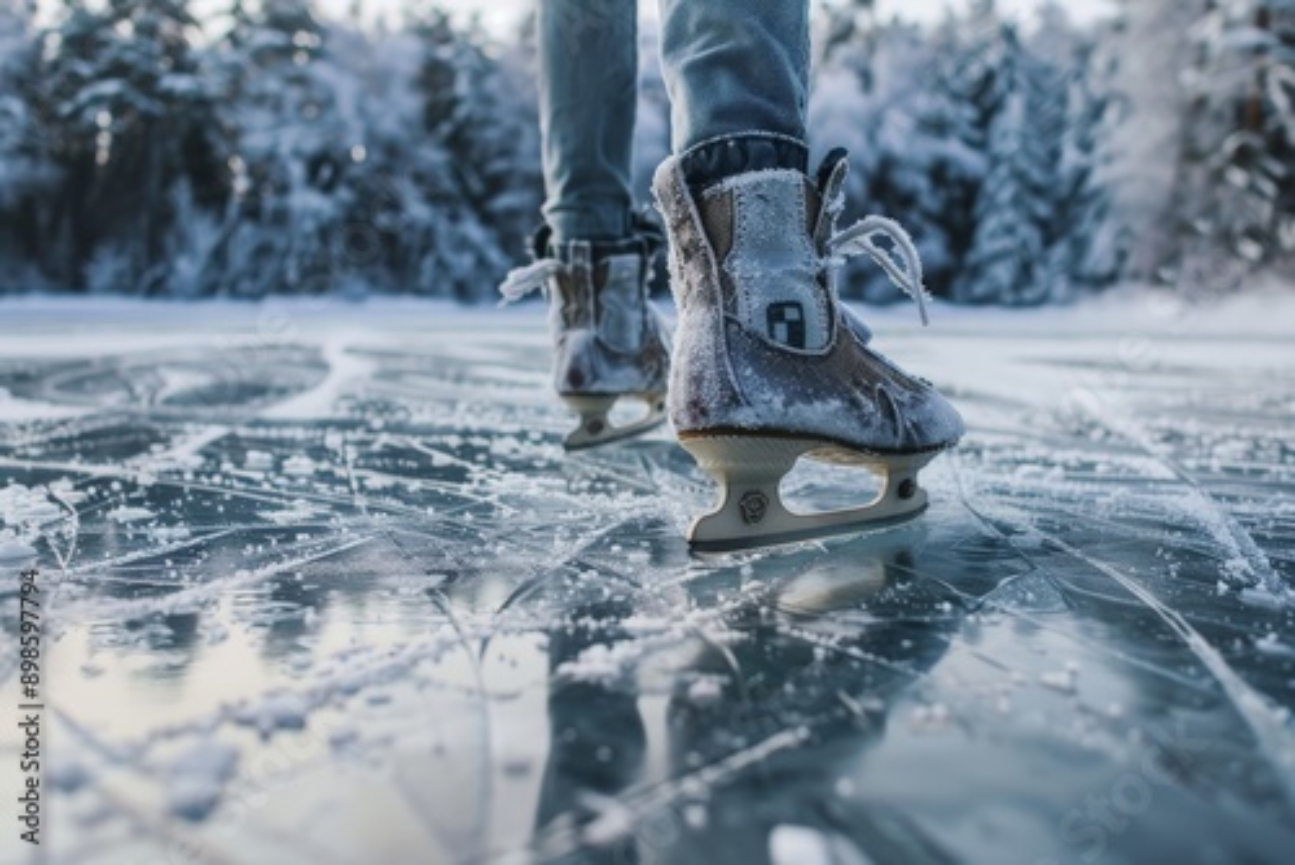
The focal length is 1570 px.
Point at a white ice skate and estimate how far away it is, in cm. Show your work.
Location: (786, 358)
Endpoints: (739, 177), (832, 529)
Apparent span = √((832 − 739)² + (529 − 177)²) = 364 px
Physical span ≈ 24.5 cm
Depth = focal length × physical span ÷ apparent span = 1570 × 24.5 ÷ 364 = 105.7 cm
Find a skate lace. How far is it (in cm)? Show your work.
Location: (881, 257)
Endpoints: (845, 229), (928, 293)
Apparent span = √((928 − 845)² + (293 − 229)²) = 105 px
Physical span ≈ 7.7 cm
Depth = focal length × physical span ÷ apparent span = 1570 × 7.7 ÷ 105 = 115.1 cm
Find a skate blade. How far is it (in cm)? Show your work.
Location: (765, 503)
Endpoints: (718, 495), (923, 490)
Apparent span = √((923 − 718)² + (495 − 490)²) = 205 px
Physical span ≈ 13.6 cm
Depth = focal length × physical span ÷ apparent span = 1570 × 13.6 ÷ 205 = 104.2 cm
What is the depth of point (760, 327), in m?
1.045
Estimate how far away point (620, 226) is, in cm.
158.4
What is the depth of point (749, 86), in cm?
107.5
